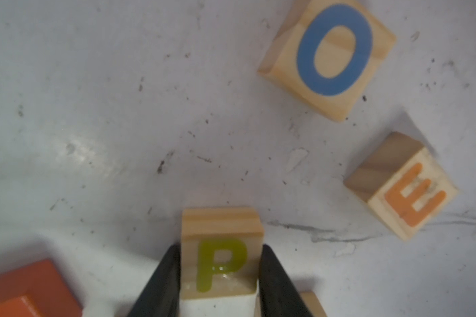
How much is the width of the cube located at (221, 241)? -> Approx. 2.9cm.
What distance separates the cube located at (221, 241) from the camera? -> Approx. 8.0cm.
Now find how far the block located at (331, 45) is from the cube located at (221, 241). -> Approx. 7.0cm.
